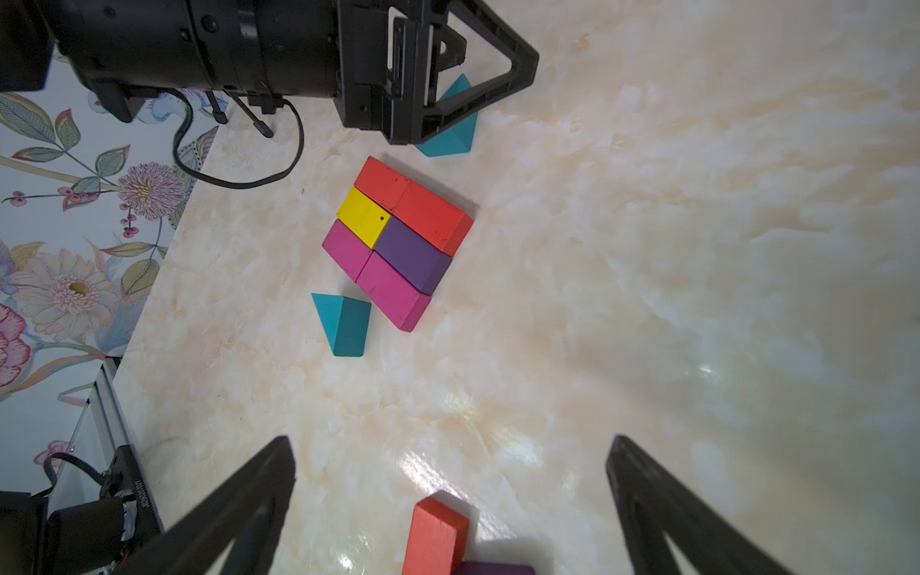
fingertip distance (the joined bricks at <398, 238>) = 17.1 centimeters.
